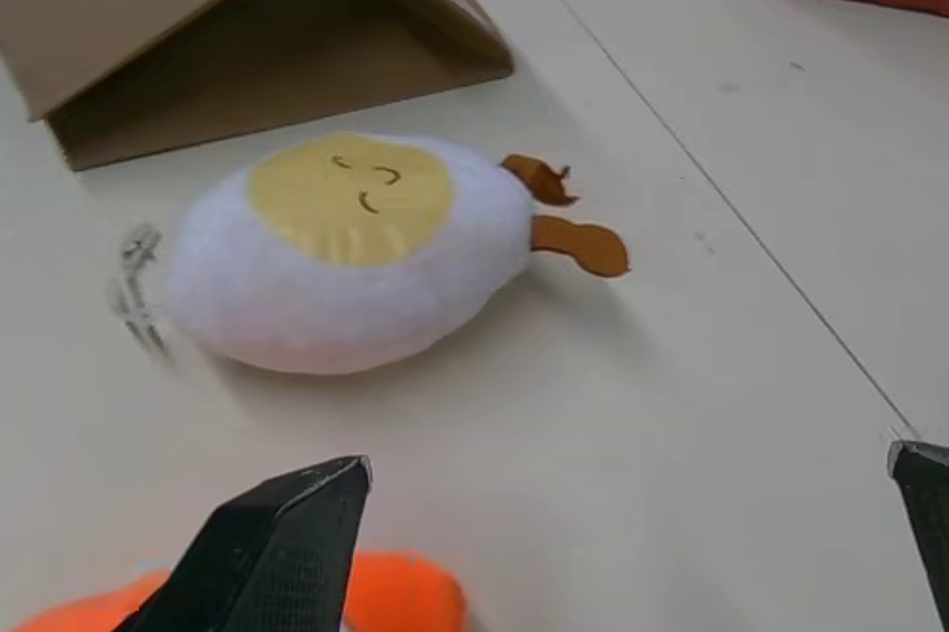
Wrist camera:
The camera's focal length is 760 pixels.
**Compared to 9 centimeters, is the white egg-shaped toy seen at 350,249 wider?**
no

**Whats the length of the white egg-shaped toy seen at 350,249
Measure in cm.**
12.6

